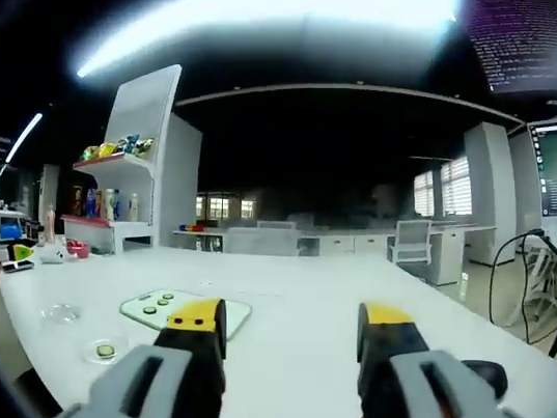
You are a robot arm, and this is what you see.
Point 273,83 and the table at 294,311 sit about three hundred three centimetres from each other.
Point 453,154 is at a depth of three hundred sixty-six centimetres.
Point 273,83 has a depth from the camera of two hundred seventy-three centimetres.
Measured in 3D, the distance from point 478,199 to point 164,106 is four hundred eighty centimetres.
